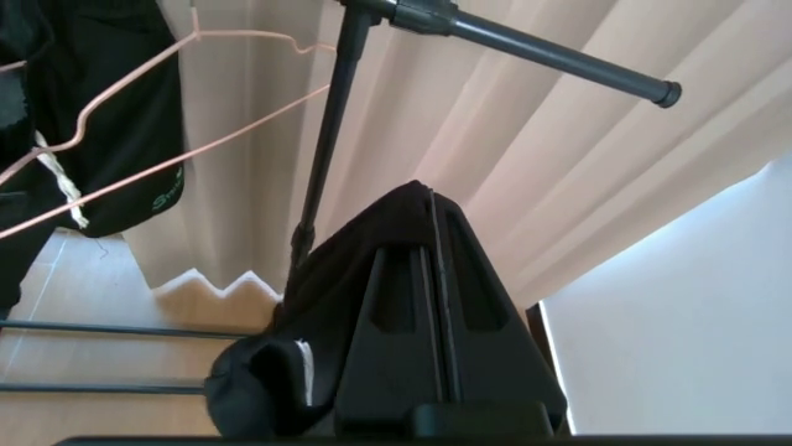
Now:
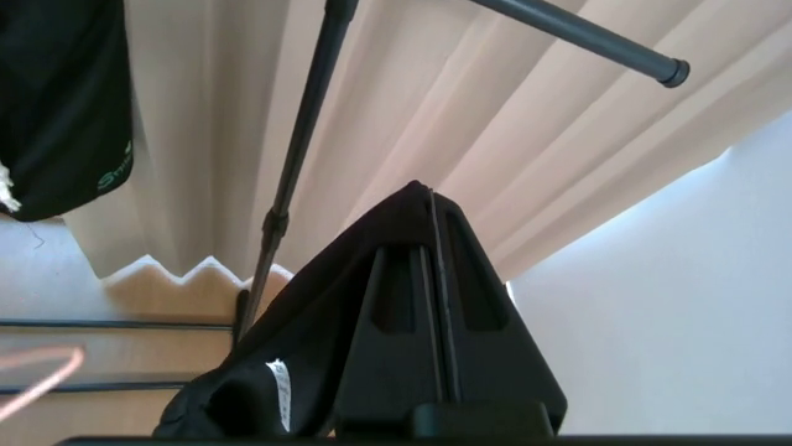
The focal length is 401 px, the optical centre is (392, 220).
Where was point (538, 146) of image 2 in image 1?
[559, 167]
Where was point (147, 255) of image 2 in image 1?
[193, 269]
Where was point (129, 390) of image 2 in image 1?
[174, 394]
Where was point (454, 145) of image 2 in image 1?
[475, 167]
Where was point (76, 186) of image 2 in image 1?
[134, 206]
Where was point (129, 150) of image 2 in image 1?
[180, 175]
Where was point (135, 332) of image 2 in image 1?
[181, 340]
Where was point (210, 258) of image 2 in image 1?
[249, 272]
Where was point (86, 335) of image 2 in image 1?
[139, 341]
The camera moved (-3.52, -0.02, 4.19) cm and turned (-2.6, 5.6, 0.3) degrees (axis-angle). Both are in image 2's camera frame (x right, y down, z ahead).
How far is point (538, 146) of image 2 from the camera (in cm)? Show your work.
Match in image 1: (559, 167)
Lens distortion: small
With the camera's turn undone = (559, 167) rotated by (2.6, -5.6, -0.3) degrees = (515, 150)
Disparity in x = 515 - 538 = -23 px
Pixels from centre = 515 - 392 = 123 px
Depth = (focal length * move right - pixels from centre * move ahead) / disparity = (401 * (-3.52) - 123 * 4.19) / (-23) = (-1411.52 - 515.37) / (-23) = -1926.89 / (-23) = 83.8 cm
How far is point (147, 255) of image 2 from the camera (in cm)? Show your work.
Match in image 1: (193, 269)
Lens distortion: small
With the camera's turn undone = (193, 269) rotated by (2.6, -5.6, -0.3) degrees = (143, 254)
Disparity in x = 143 - 147 = -4 px, too small to triangulate
Depth by eye ≈ 116.9 cm
